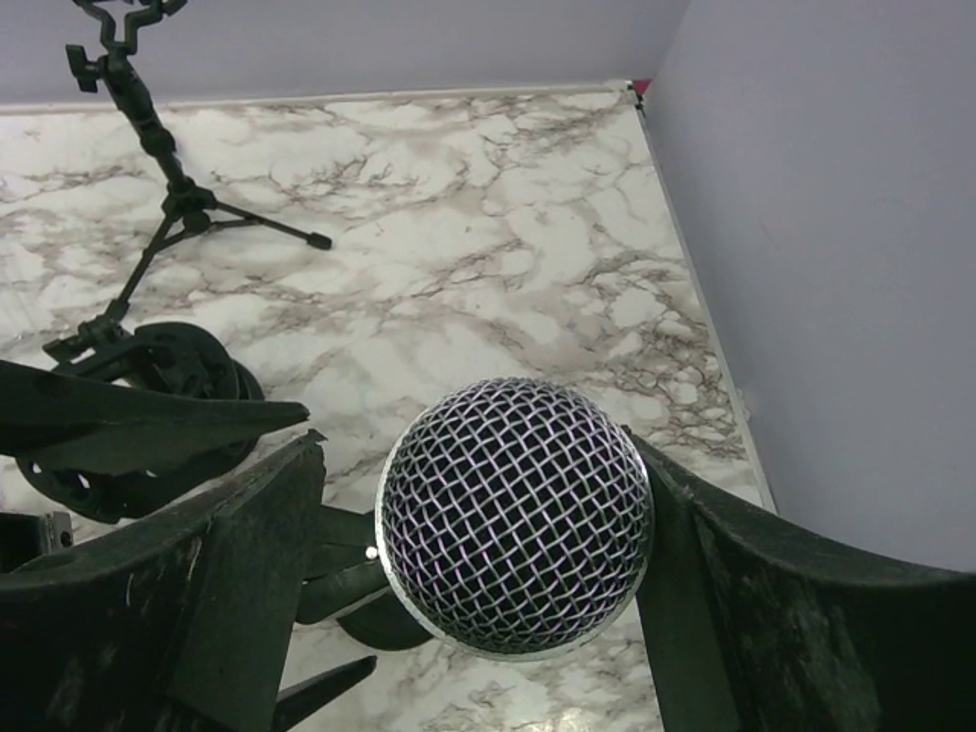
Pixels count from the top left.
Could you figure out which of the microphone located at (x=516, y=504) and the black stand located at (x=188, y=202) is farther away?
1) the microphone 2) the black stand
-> 2)
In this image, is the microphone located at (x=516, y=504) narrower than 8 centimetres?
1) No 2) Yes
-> 2)
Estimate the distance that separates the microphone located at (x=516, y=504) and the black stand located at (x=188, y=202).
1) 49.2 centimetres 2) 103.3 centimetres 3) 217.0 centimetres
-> 1)
